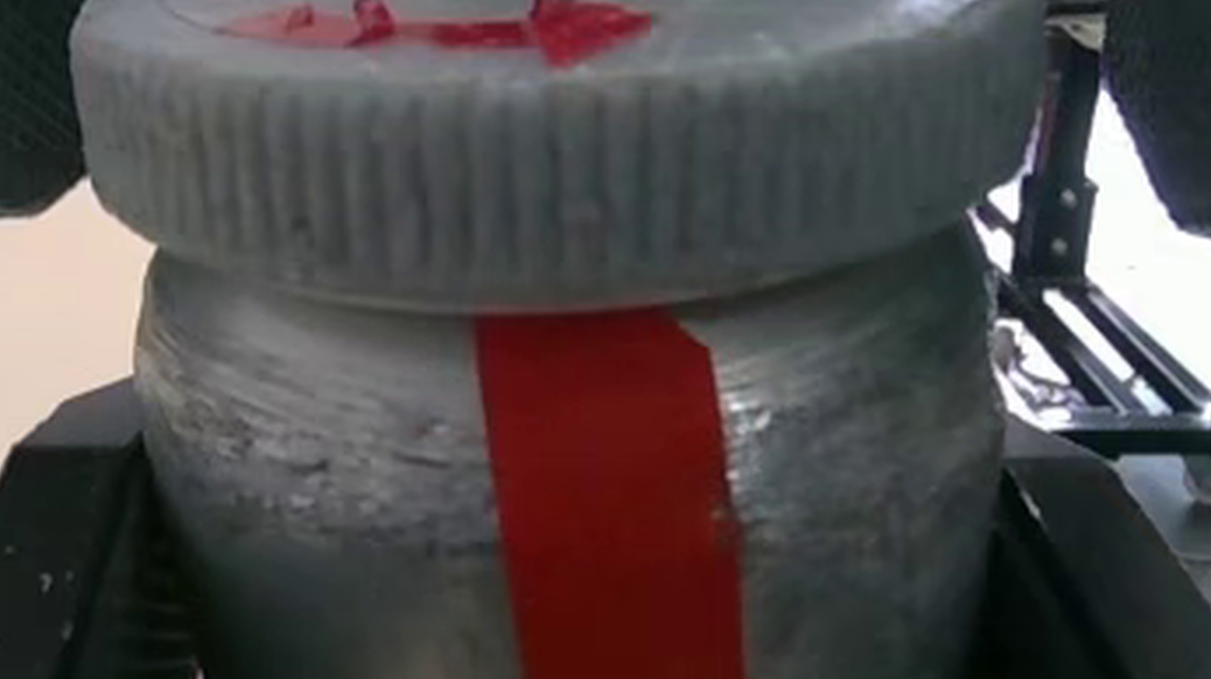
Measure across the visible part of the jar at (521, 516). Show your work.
True size ≈ 4.1 cm
Edges: (169, 516), (995, 516)
Size in pixels = 995 − 169 = 826 px
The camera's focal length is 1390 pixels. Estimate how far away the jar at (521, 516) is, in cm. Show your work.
Distance from the camera = focal length × true size / size in pixels = 1390 × 4.1 / 826 = 6.9 cm
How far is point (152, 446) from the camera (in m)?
0.07
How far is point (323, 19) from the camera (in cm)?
6.4
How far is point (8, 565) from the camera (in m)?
0.07
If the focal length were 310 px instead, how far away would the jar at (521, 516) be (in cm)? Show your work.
Distance from the camera = focal length × true size / size in pixels = 310 × 4.1 / 826 = 1.5 cm
